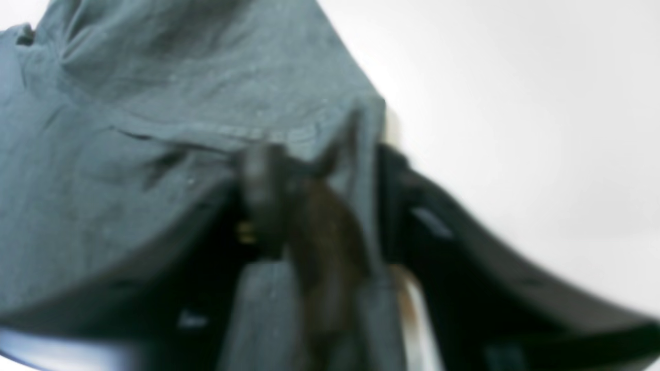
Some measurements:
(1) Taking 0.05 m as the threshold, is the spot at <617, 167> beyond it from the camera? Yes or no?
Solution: Yes.
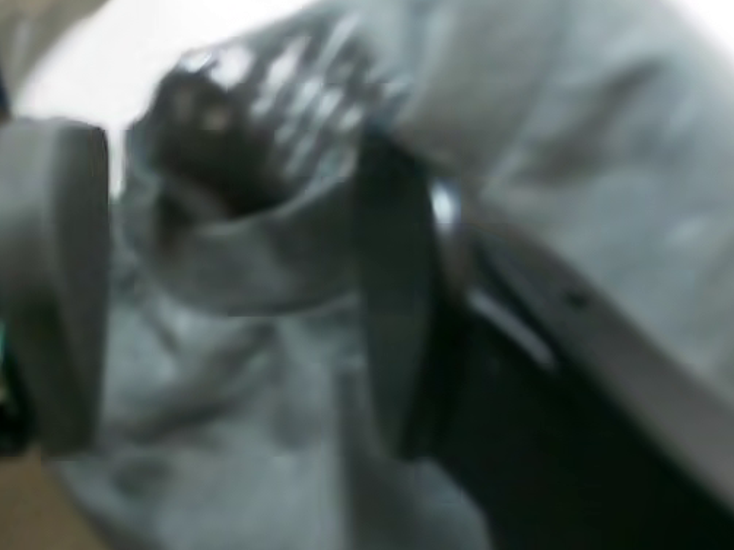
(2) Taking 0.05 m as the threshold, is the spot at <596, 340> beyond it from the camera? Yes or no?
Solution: Yes.
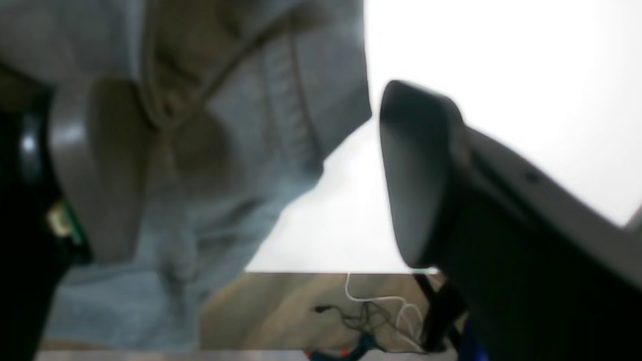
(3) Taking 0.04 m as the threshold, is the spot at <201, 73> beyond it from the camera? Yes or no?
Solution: Yes.
